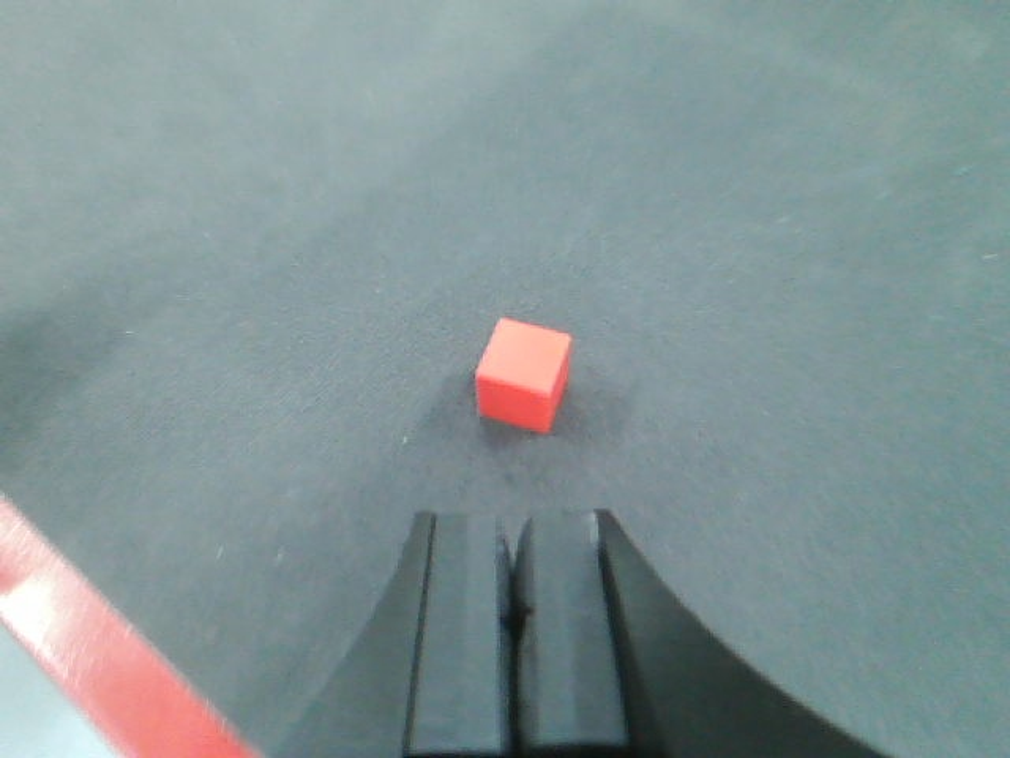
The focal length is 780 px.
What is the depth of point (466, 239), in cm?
45.1
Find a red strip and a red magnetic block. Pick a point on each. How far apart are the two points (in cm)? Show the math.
Red strip: at (86, 646), depth ≈ 30.2 cm
Red magnetic block: at (524, 363), depth ≈ 35.2 cm
Offset across the image ≈ 20.2 cm
Depth offset = 35.2 - 30.2 = 5.0 cm
Straight-line distance = sqrt(offset across the image^2 + depth offset^2) = sqrt(20.2^2 + 5.0^2) = 20.8 cm
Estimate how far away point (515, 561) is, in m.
0.110
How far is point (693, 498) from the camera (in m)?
0.343
